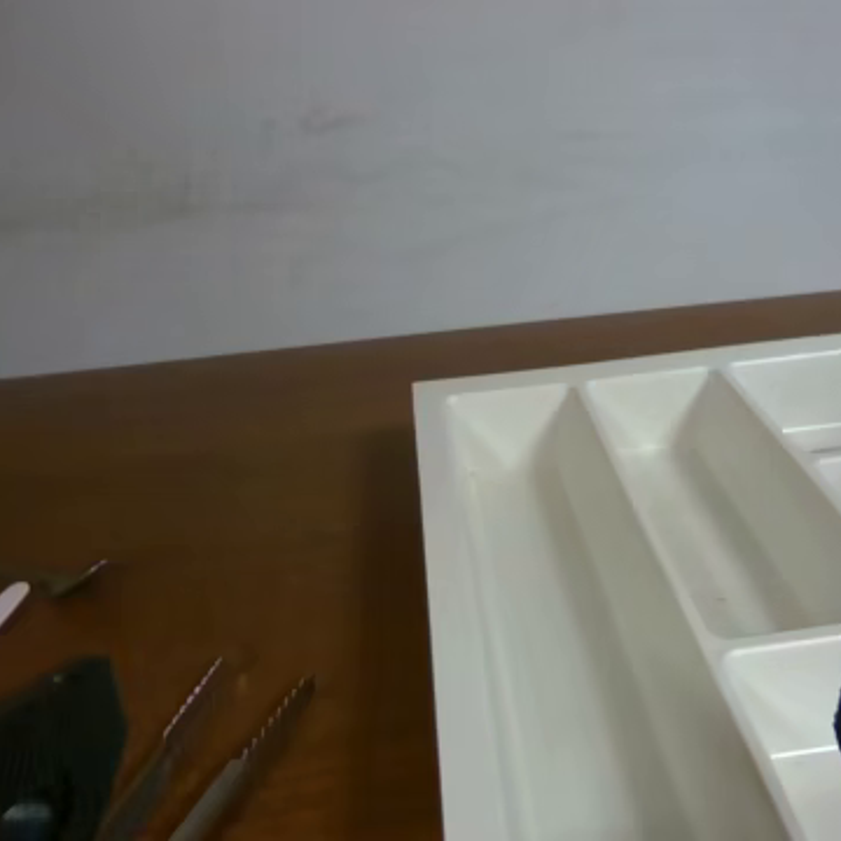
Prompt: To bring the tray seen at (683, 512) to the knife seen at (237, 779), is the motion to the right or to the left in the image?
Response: left

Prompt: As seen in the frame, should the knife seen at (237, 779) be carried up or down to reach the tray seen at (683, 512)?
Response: up

